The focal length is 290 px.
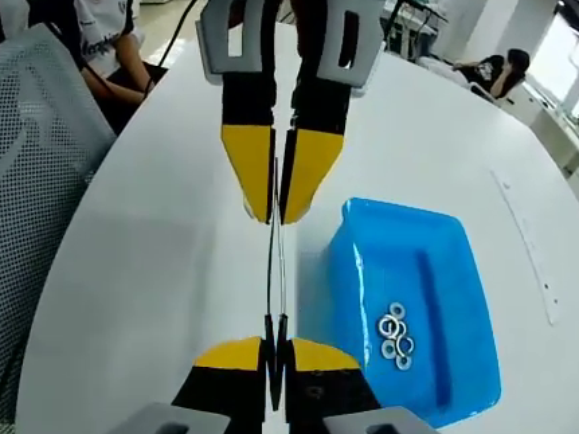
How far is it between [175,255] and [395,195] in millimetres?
239

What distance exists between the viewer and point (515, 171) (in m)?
0.47

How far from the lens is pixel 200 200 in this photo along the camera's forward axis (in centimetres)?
24.1

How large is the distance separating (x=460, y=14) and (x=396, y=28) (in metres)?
2.49

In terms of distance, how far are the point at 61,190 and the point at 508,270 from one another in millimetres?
523

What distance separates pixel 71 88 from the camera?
0.635 feet

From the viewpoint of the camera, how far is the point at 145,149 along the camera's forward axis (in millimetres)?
261

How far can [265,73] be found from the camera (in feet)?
0.34

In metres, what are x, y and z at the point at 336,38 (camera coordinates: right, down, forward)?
(0.020, -0.074, 0.100)

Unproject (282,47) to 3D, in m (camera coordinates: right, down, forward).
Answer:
(-0.012, -0.345, 0.507)

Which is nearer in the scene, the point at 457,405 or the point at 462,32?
the point at 457,405

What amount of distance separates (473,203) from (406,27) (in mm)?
2136

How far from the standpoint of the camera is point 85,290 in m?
0.17

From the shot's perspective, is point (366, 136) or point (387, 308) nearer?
point (387, 308)

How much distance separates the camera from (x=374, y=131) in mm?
381

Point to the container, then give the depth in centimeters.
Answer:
[445,273], 23.1 centimeters

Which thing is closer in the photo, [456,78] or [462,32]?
[456,78]

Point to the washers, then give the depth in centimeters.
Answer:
[394, 336], 20.0 centimeters

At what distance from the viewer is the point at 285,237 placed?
23.9cm
